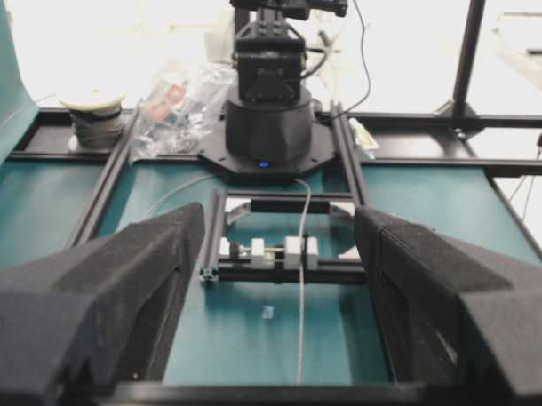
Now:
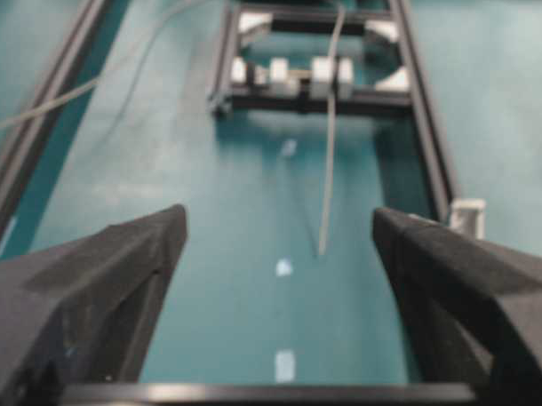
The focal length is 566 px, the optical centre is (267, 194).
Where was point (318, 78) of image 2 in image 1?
[290, 253]
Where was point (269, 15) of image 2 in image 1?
[249, 197]
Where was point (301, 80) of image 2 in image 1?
[276, 253]
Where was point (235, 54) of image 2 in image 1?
[221, 232]
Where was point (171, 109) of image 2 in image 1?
hidden
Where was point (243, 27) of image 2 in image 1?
[228, 207]
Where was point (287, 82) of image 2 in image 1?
[264, 255]
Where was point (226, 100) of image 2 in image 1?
[214, 273]
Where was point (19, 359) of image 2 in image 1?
on the gripper
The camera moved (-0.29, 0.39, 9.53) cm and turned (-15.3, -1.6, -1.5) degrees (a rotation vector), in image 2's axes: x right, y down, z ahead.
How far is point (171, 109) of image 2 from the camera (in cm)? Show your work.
In image 1: hidden, so can't triangulate
Estimated depth ≈ 49.3 cm
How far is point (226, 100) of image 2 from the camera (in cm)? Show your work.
In image 1: (214, 273)
Lens distortion: small
Corrected for the turn = (214, 273) rotated by (15.3, 1.6, 1.5) degrees = (230, 120)
Parallax in y = 120 − 100 = 20 px
Pixels from centre = 120 − 194 = -74 px
Depth = (focal length × move down − pixels from centre × move ahead) / parallax = (566 × 0.39 − (-74) × 9.53) / 20 = (220.74 − (-705.22)) / 20 = 925.96 / 20 = 46.3 cm
